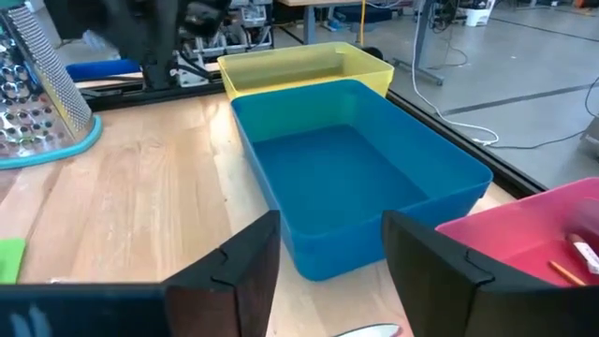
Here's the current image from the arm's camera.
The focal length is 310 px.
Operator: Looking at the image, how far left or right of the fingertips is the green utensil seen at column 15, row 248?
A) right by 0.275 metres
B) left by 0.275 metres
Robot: B)
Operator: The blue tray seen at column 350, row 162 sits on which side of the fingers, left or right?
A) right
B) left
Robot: A)
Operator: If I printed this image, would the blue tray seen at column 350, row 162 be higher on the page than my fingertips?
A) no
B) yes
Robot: B)
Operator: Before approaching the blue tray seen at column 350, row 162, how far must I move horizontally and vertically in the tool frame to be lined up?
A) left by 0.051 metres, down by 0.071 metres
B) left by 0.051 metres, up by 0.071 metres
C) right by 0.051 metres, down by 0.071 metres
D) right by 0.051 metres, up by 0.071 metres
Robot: C)
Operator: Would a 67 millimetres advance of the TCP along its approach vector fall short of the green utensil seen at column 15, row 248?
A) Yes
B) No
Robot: A)
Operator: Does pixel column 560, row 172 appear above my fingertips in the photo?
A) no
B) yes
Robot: B)
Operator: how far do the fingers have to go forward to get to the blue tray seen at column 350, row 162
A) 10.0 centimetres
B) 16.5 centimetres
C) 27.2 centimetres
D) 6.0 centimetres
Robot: C)
